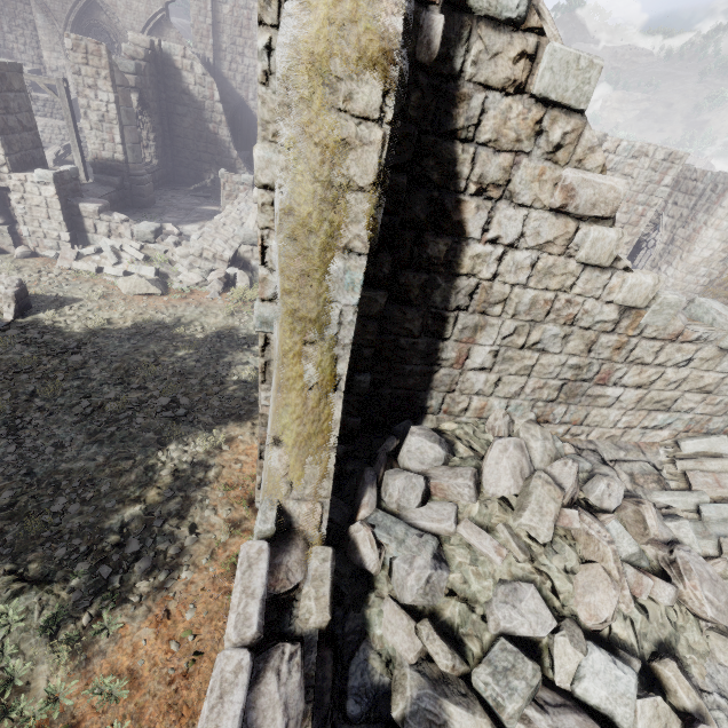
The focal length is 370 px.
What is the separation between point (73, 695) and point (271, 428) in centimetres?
362

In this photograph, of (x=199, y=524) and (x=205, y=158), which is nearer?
(x=199, y=524)

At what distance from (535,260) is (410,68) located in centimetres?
230

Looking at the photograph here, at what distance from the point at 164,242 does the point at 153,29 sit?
72.0 feet

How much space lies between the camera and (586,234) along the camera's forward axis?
396 cm

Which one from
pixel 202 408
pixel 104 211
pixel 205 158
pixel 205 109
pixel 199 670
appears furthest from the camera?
pixel 205 158

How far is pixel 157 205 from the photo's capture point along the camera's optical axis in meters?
16.6

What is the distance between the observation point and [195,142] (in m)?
19.2

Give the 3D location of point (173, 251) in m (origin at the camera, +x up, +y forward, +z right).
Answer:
(3.88, 12.62, -6.57)

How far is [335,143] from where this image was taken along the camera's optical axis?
2231 millimetres

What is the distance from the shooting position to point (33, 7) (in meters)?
22.1

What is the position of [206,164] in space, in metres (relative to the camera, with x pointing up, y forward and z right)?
(10.81, 19.83, -8.53)

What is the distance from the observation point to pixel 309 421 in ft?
10.2

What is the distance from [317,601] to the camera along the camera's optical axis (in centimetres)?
281

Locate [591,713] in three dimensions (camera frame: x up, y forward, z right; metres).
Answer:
(-2.68, 2.81, 1.74)

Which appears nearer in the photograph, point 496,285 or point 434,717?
point 434,717

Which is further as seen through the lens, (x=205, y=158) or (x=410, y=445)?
(x=205, y=158)

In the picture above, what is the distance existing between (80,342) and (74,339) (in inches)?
10.6

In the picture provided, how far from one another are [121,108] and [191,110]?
540 cm

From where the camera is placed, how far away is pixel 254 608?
258cm

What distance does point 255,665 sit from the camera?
243cm

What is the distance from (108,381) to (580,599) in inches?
340

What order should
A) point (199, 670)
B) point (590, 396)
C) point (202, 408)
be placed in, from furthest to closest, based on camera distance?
point (202, 408) > point (590, 396) > point (199, 670)
